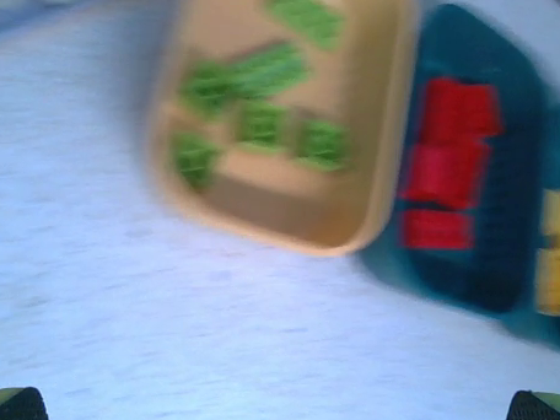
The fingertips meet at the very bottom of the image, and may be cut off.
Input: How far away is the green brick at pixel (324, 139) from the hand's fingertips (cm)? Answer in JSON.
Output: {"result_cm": 29.4}
